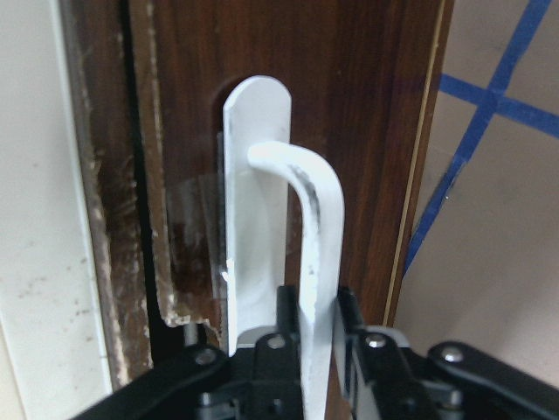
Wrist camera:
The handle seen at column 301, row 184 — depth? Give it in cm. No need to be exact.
It's about 12 centimeters away.

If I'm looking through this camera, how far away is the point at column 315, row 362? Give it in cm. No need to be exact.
14 centimeters from the camera.

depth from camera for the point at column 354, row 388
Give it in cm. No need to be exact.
Maybe 11 centimeters.

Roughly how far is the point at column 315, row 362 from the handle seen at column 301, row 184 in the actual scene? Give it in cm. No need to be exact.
approx 6 centimeters

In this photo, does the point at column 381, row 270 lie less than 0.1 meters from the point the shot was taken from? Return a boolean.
False

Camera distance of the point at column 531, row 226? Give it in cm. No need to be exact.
It's 23 centimeters away.

